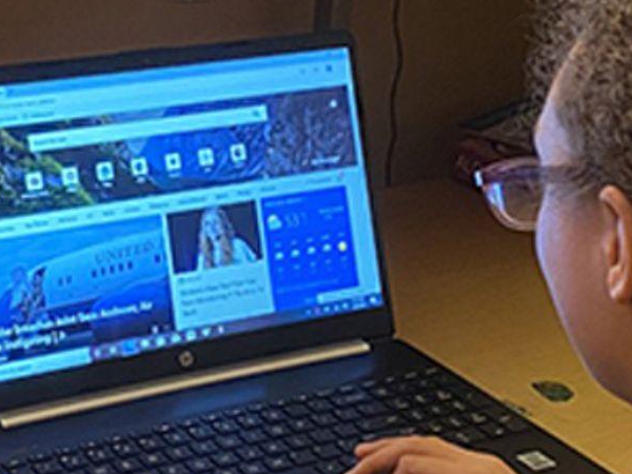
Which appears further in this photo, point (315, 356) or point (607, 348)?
point (315, 356)

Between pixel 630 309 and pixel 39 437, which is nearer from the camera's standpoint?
pixel 630 309

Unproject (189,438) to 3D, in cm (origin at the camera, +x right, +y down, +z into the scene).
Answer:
(-9, 14, 122)

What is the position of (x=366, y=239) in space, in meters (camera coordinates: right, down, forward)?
(0.04, 0.00, 1.41)

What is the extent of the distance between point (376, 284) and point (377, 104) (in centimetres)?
43

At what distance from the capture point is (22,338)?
49.3 inches

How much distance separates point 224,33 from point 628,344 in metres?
0.81

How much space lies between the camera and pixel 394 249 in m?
1.65

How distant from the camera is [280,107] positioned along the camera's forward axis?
1376 mm

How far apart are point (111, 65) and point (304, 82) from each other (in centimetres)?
17

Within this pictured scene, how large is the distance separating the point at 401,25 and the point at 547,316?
0.41 metres

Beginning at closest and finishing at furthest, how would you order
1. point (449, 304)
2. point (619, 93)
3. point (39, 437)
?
point (619, 93), point (39, 437), point (449, 304)

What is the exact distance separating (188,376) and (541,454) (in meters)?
0.27

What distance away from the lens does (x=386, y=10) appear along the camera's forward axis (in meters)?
1.77

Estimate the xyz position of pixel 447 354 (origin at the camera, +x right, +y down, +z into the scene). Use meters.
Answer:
(0.11, 0.10, 1.42)

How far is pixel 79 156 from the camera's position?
129 cm

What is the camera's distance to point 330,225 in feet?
4.57

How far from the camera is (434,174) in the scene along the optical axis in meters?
1.87

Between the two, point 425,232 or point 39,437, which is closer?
point 39,437

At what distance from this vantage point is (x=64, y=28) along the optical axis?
1.56 m

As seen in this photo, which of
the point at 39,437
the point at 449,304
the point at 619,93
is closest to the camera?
the point at 619,93

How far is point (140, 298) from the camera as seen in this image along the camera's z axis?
4.27 feet

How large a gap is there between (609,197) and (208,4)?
2.64ft
